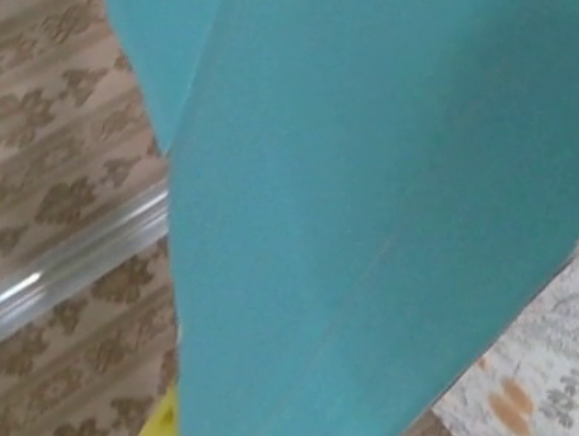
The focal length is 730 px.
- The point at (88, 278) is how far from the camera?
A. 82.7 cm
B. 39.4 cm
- A
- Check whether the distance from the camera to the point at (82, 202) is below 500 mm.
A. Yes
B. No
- B
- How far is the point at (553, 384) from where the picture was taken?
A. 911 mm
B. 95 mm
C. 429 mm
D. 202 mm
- C
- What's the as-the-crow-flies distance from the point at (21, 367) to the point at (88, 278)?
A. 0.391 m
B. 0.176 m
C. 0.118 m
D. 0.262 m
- C
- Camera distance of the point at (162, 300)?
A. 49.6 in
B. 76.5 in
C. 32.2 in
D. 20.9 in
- C
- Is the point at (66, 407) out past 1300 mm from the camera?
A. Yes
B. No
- B
